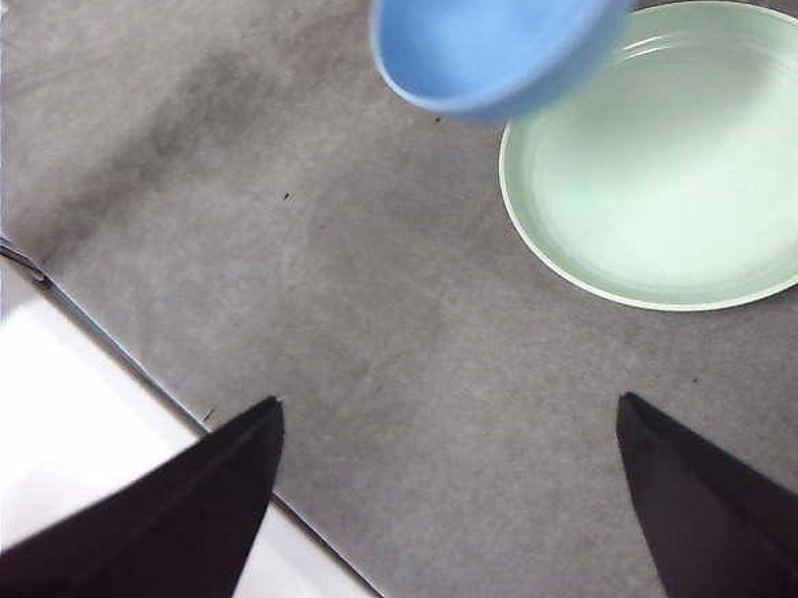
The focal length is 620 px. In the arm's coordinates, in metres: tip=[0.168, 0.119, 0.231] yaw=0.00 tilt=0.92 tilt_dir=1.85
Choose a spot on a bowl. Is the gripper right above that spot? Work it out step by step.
Bowl: pixel (499, 24)
Spot straight below the gripper: (595, 530)
Gap right in the picture ≈ -0.020 m
Gap up in the picture ≈ 0.279 m
Picture right, in the arm's axes = (cos(yaw), sin(yaw)) = (cos(0.00), sin(0.00)) = (1.000, 0.000)
Picture up, in the arm's axes = (-sin(yaw), cos(yaw)) = (0.000, 1.000)
Move = gap right * picture right + gap up * picture up = -0.020 * (1.000, 0.000) + 0.279 * (0.000, 1.000) = (-0.020, 0.279) m
New position = tip + move = (0.168, 0.119) + (-0.020, 0.279) = (0.148, 0.398) m
Distance to move = sqrt((-0.020)^2 + 0.279^2) = 0.280 m
Lined up (within 0.02 m)? 0.280 >= 0.02, so no
